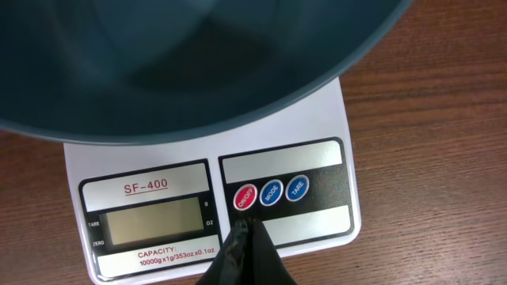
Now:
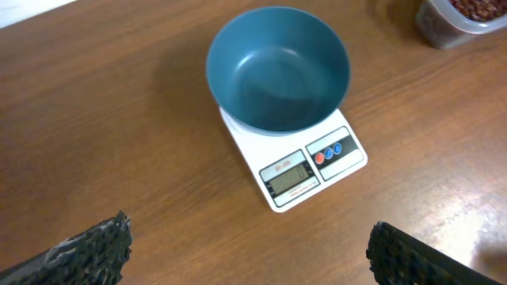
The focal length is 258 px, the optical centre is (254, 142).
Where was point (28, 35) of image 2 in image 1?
out of view
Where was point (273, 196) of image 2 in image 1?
[99, 252]
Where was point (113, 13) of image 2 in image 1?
out of view
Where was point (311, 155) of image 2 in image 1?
[227, 184]
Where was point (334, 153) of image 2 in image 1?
[285, 198]
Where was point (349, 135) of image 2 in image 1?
[341, 166]
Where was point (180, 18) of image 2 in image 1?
out of view
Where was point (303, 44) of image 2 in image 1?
out of view
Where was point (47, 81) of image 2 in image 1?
out of view
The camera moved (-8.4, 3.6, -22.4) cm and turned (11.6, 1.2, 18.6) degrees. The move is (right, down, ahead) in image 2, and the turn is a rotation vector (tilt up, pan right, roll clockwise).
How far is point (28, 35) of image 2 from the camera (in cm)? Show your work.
Same point in image 1: out of view, so can't triangulate
Estimated depth ≈ 43.0 cm
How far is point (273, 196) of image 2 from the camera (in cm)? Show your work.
Same point in image 1: (99, 252)
Lens distortion: small
With the camera's turn undone = (99, 252) rotated by (-11.6, -1.2, -18.6) degrees = (128, 376)
Shift in y = 376 - 196 = 180 px
Pixels from centre = 376 - 142 = 234 px
Depth = (focal length * move down - pixels from centre * move ahead) / shift = (258 * 3.6 - 234 * (-22.4)) / 180 = (928.8 - (-5241.6)) / 180 = 6170.4 / 180 = 34.3 cm
